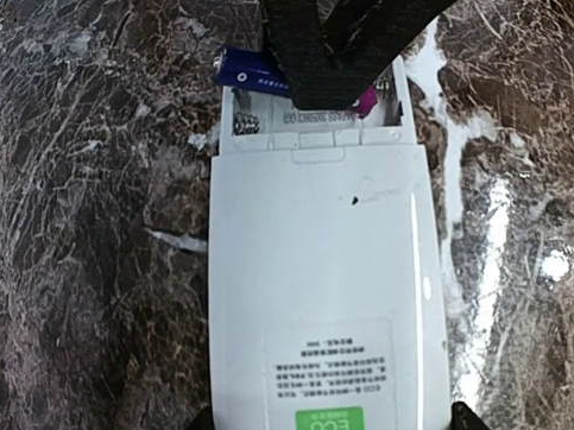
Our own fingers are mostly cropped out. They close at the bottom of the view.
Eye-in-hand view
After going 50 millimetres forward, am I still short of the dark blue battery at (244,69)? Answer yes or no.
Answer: no
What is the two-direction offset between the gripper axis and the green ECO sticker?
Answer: left: 4 millimetres; up: 12 millimetres
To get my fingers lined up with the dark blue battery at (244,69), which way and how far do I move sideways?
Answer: left: 22 millimetres
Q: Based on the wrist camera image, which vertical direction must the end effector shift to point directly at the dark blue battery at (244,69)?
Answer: up
